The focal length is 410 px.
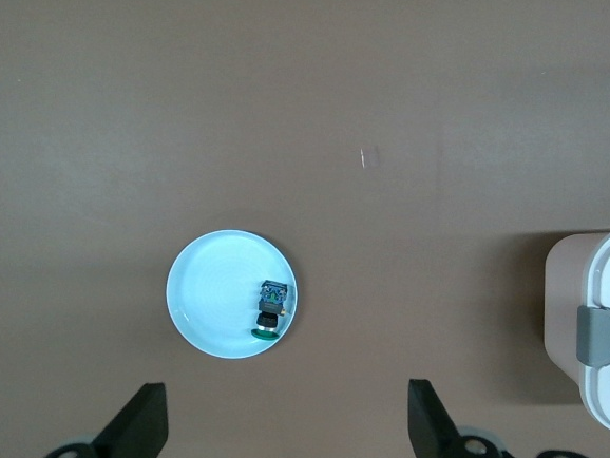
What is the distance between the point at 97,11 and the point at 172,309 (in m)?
0.427

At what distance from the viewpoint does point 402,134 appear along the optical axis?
566 millimetres

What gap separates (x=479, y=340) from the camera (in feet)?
1.915

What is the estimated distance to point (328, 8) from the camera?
0.557 metres

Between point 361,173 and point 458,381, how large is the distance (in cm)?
33.6

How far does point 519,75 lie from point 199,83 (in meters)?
0.442

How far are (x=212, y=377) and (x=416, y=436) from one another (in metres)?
0.523

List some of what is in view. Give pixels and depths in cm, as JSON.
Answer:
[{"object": "component", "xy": [269, 307], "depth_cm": 56.4}, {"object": "box", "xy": [607, 334], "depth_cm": 42.3}]

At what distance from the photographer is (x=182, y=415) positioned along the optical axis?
0.611 meters

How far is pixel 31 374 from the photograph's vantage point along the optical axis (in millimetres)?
616

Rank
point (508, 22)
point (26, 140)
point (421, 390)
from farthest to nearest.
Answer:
point (26, 140), point (508, 22), point (421, 390)

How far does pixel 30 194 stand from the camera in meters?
0.595

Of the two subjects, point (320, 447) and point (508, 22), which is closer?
point (508, 22)

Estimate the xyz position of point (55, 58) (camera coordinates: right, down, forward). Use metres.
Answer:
(-0.348, -0.238, 0.578)

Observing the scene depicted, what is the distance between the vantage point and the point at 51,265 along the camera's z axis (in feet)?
1.975

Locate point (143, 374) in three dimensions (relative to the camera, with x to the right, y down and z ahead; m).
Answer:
(-0.240, 0.216, 0.609)

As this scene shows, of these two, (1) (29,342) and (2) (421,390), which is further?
(1) (29,342)

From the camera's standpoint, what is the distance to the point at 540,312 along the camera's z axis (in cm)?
57.7
